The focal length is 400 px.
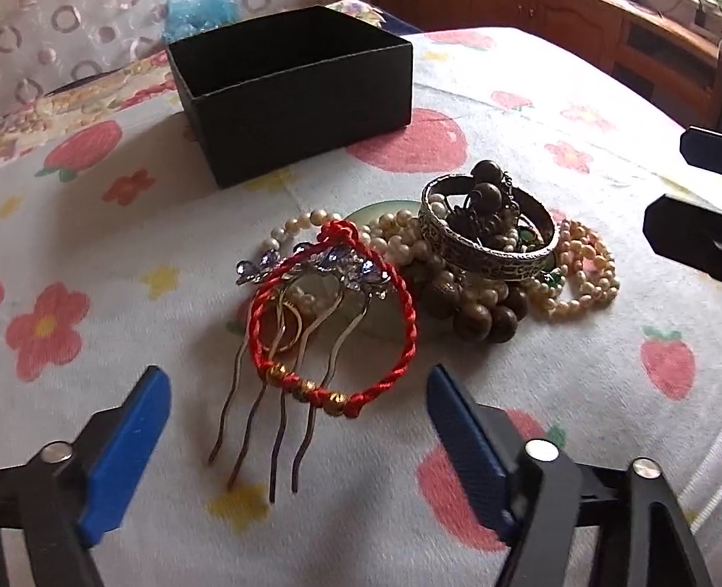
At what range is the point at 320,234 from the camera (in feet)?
0.468

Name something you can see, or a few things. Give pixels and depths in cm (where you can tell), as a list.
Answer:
- red braided cord bracelet (333, 324)
- silver pronged hair comb (281, 423): 13.0 cm
- open black square cardboard box (294, 94): 18.3 cm
- engraved metal bangle (488, 238)

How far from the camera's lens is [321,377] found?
14.2 centimetres

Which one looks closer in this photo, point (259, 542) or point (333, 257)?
point (259, 542)

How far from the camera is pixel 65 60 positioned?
4.261ft

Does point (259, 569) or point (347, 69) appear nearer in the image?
point (259, 569)

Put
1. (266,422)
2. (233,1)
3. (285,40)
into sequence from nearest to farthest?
1. (266,422)
2. (285,40)
3. (233,1)

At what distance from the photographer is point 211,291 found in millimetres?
164

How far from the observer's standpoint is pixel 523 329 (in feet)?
0.499

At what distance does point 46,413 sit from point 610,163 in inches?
13.32

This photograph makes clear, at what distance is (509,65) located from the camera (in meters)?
0.310

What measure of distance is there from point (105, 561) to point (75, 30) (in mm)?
2110

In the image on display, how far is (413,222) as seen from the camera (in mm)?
166

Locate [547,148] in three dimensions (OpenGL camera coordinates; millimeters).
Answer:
(123, 89, -228)

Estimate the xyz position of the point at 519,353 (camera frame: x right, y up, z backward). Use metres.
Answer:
(0.061, -0.023, -0.146)

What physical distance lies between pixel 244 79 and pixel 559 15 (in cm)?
132.4

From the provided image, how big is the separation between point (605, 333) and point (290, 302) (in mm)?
133

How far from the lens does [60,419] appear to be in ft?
0.407
